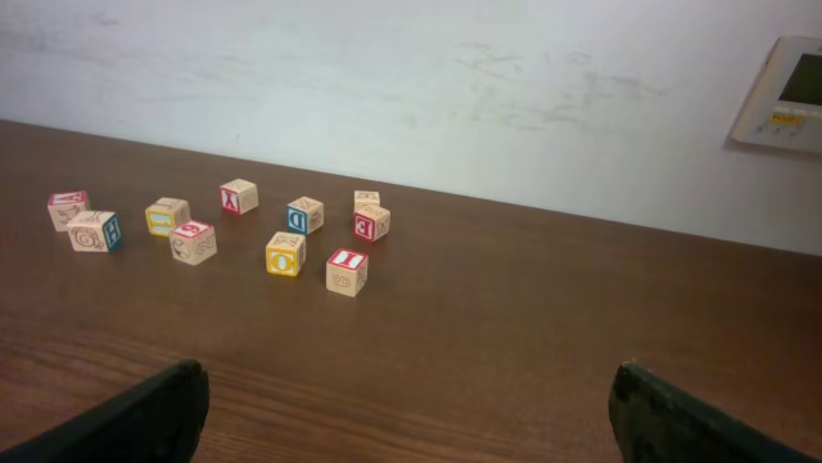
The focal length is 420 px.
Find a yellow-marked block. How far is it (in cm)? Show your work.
Location: (287, 245)
Edge pixels: (283, 274), (288, 233)
Size in pixels = √((288 − 283)² + (274 − 233)²) = 41 px
Real size ≈ 4.0 cm
Depth = focal length × real size / size in pixels = 420 × 4.0 / 41 = 41.0 cm
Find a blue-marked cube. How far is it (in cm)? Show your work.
Location: (303, 210)
Edge pixels: (287, 216), (323, 216)
Size in pixels = 323 − 287 = 36 px
Real size ≈ 4.0 cm
Depth = focal length × real size / size in pixels = 420 × 4.0 / 36 = 46.7 cm
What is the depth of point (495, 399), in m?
0.306
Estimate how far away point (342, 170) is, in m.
0.645
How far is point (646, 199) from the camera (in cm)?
59.0
